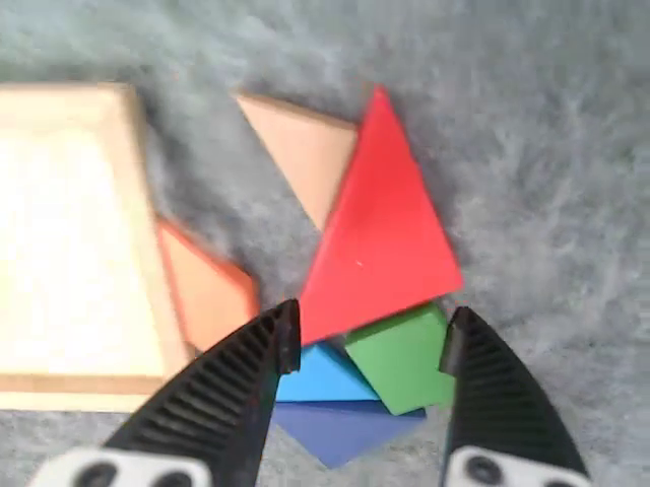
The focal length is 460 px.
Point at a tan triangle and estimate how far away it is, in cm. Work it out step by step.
Position in the image: (310, 144)
Opposite edges: (276, 163), (343, 121)
Apparent span = sqrt((343 - 276)**2 + (163 - 121)**2) = 79 px
True span ~ 2.2 cm
Depth = focal length * true span / apparent span = 460 * 2.2 / 79 = 12.8 cm
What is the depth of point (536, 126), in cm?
13.1
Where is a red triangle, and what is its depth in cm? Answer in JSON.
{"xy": [384, 259], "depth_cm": 14.6}
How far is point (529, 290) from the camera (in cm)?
15.8
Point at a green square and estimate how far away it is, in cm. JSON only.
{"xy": [396, 350], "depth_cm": 16.4}
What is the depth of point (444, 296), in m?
0.16
